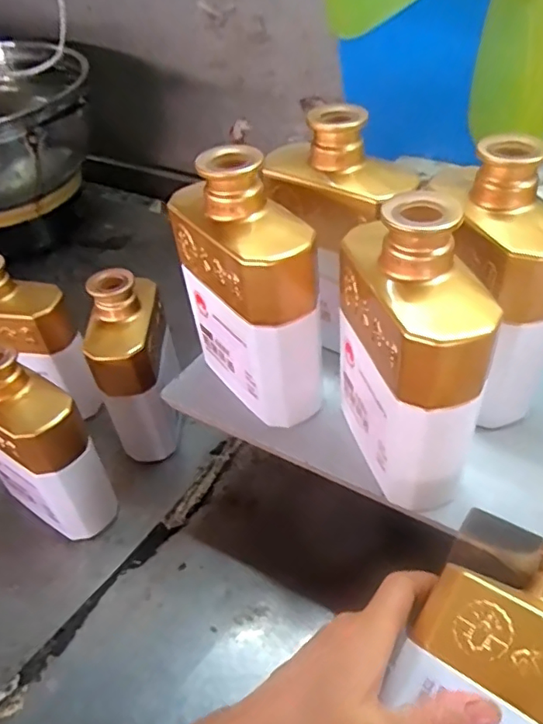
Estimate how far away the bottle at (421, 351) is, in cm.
30.9
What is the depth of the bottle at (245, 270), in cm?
35.7
